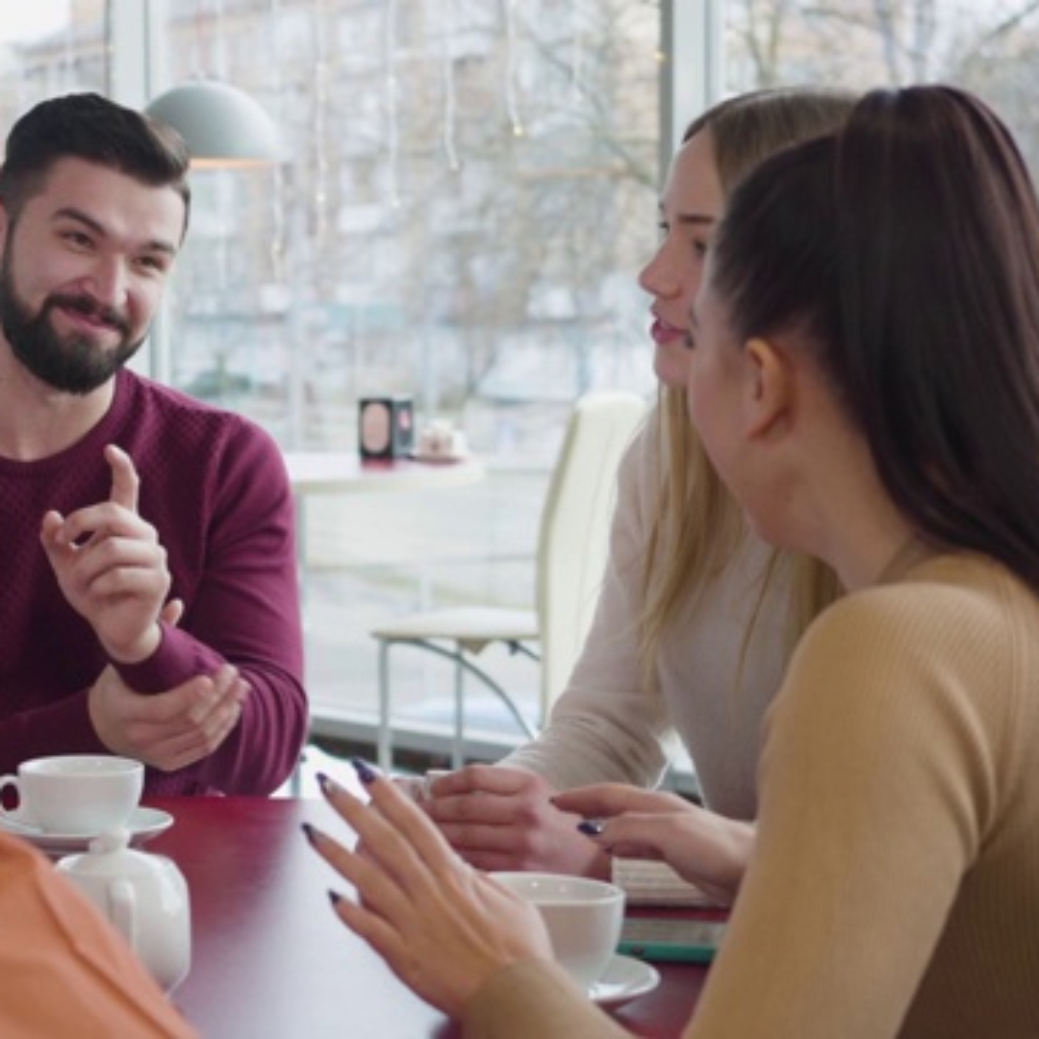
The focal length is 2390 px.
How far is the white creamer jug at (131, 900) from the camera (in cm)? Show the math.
Edges: (62, 857), (177, 988)
Actual size ~ 11.2 cm
Apparent size = sqrt((177 - 62)**2 + (988 - 857)**2) = 174 px
Depth = focal length * actual size / apparent size = 2390 * 11.2 / 174 = 153.8 cm
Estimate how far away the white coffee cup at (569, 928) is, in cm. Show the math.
Edges: (494, 873), (586, 989)
Actual size ~ 9.5 cm
Apparent size = sqrt((586 - 494)**2 + (989 - 873)**2) = 148 px
Depth = focal length * actual size / apparent size = 2390 * 9.5 / 148 = 153.4 cm
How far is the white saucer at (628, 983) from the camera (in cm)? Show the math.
Edges: (590, 986), (659, 985)
Actual size ~ 4.6 cm
Apparent size = sqrt((659 - 590)**2 + (986 - 985)**2) = 69 px
Depth = focal length * actual size / apparent size = 2390 * 4.6 / 69 = 159.3 cm
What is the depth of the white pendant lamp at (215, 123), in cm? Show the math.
Edges: (146, 116), (271, 117)
Actual size ~ 31.3 cm
Apparent size = sqrt((271 - 146)**2 + (117 - 116)**2) = 125 px
Depth = focal length * actual size / apparent size = 2390 * 31.3 / 125 = 598.5 cm
